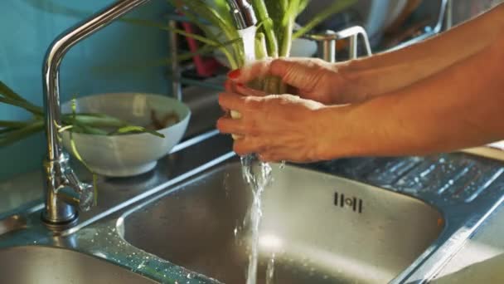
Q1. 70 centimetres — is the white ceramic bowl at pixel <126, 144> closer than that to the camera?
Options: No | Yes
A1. No

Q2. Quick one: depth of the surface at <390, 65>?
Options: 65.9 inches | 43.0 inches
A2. 65.9 inches

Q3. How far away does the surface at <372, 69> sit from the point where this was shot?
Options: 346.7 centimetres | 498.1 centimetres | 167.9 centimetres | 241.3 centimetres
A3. 167.9 centimetres

